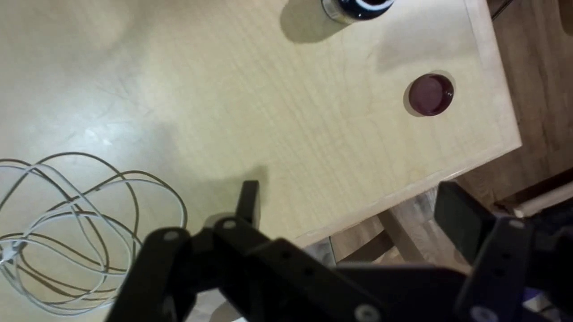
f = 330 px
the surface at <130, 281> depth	9 cm
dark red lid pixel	<429, 94>
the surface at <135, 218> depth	36 cm
